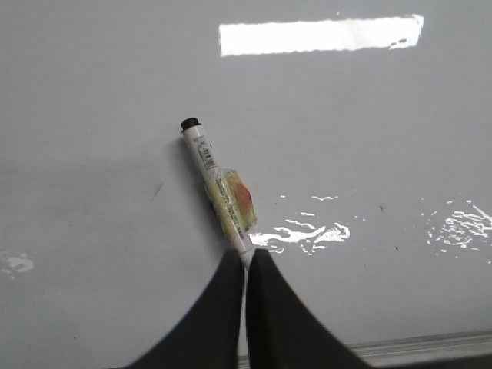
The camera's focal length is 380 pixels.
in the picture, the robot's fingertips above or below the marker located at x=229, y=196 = below
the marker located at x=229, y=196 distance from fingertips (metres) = 0.156
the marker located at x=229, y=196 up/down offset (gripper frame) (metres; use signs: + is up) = -0.042
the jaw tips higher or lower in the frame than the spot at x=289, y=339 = higher
